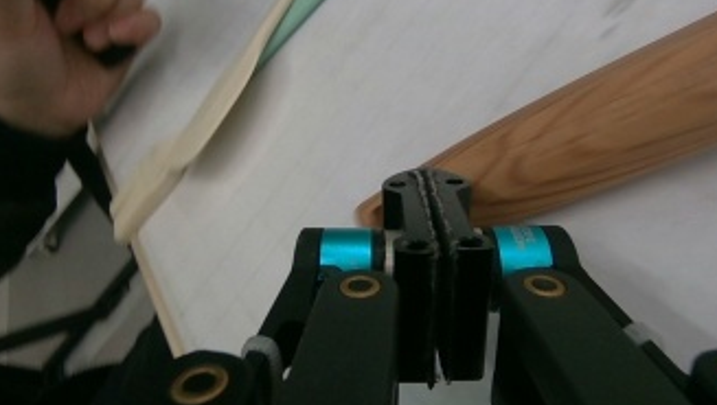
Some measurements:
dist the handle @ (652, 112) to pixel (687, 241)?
Roughly 1.2 inches.

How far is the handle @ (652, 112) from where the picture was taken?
Roughly 3.0 inches.

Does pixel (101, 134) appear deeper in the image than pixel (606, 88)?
Yes.

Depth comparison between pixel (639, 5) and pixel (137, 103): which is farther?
Pixel (137, 103).

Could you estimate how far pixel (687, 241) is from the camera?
Roughly 3.6 inches.

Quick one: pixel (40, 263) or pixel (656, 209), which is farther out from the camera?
Pixel (40, 263).

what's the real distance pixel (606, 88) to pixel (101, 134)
Roughly 12.6 inches.

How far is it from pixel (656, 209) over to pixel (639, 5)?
Roughly 2.3 inches.

